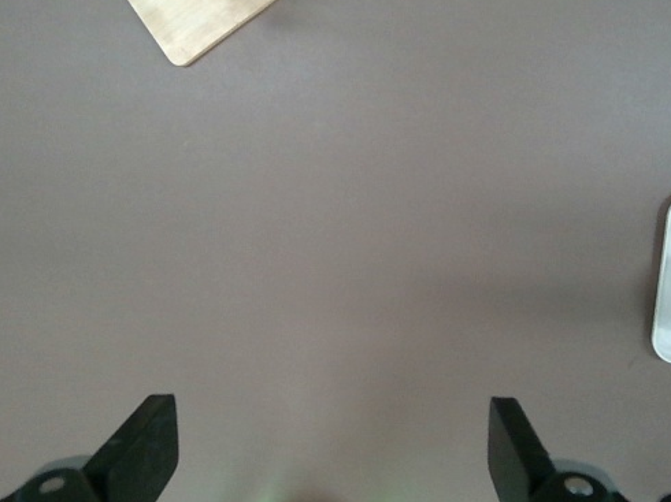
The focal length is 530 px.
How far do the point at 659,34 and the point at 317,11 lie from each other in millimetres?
395

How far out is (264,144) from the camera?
64.6 cm

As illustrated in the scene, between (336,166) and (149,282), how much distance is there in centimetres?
28.5

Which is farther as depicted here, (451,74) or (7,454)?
(7,454)

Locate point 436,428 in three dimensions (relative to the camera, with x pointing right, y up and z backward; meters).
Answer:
(0.134, -0.236, -0.709)

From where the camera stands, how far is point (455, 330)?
0.675 m

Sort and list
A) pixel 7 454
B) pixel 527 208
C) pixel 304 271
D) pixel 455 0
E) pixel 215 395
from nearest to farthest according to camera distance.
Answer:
pixel 455 0 < pixel 527 208 < pixel 304 271 < pixel 215 395 < pixel 7 454

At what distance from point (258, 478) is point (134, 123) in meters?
0.498

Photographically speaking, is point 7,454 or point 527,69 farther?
point 7,454

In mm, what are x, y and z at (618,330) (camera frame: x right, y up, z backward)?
(358, -101, -655)

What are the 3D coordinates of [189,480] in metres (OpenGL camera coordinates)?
(-0.201, -0.319, -0.762)

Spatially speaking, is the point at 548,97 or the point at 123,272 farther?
the point at 123,272

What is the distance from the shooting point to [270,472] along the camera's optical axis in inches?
29.40

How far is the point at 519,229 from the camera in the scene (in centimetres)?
63.9

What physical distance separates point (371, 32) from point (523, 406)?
1.675 ft

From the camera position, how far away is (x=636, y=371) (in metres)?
0.665

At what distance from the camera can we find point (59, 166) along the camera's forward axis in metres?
0.677

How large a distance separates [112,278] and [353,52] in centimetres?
41.9

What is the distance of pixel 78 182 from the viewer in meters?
0.679

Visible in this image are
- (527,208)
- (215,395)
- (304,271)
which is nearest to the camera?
(527,208)

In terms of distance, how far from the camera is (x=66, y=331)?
727 millimetres

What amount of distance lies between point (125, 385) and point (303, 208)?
1.133 ft

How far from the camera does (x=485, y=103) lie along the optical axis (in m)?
0.609
